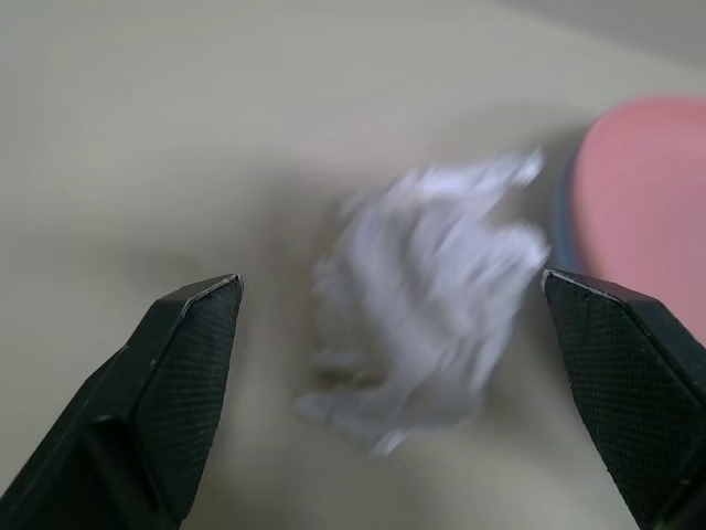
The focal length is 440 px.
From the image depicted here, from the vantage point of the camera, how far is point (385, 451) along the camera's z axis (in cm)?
10.4

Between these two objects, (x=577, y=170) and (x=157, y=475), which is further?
(x=577, y=170)

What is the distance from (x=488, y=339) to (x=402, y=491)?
0.130 feet

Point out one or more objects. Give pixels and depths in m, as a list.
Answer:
- crumpled white wad (425, 292): 0.101 m

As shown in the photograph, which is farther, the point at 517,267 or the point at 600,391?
the point at 517,267

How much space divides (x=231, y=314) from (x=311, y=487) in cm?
4.1

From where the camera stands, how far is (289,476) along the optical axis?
0.309 ft

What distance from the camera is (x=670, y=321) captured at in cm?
6.9

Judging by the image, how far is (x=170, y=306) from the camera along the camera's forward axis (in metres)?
0.072

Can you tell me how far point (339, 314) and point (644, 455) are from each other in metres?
0.068

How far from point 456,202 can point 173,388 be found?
0.084 m

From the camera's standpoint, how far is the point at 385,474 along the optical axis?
100 millimetres

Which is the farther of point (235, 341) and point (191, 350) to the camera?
point (235, 341)

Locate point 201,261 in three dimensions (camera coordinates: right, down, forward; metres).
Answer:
(-0.041, -0.001, 0.121)

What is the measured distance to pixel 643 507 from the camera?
2.62 inches

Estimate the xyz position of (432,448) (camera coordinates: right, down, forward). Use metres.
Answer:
(0.020, 0.045, 0.106)

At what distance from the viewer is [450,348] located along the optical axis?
9.7 cm

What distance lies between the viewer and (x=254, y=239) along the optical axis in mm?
130
